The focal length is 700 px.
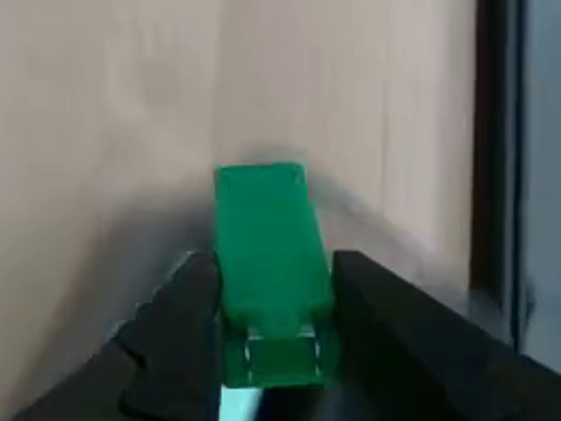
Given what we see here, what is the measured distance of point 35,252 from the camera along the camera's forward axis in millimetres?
236

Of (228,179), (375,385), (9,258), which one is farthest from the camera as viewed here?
(9,258)

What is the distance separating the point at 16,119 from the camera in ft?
0.762

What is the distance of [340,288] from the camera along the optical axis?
9.8 cm

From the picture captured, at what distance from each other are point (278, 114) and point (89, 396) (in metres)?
0.246

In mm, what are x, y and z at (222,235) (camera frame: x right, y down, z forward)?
(-9, 4, 107)

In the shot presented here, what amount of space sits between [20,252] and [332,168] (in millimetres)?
145

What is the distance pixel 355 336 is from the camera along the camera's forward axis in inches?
3.62

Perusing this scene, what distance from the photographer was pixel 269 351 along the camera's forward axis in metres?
0.097

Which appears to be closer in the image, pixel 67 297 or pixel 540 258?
pixel 67 297

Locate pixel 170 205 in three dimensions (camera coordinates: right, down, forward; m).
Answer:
(-0.043, -0.002, 0.269)

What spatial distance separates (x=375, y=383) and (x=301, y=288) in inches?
0.73

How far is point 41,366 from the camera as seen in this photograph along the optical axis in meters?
0.237

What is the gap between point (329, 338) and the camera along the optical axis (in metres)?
0.099

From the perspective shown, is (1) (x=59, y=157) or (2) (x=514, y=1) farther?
(2) (x=514, y=1)

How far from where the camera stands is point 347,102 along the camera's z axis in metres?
0.326

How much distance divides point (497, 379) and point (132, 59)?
0.715ft

